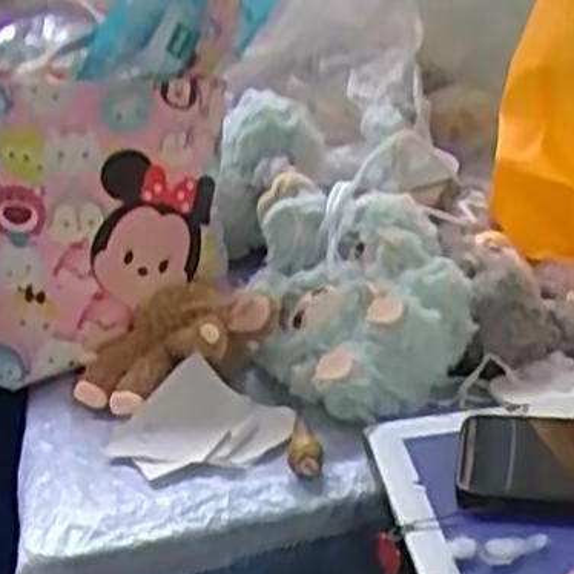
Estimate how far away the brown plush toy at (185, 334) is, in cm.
70.9
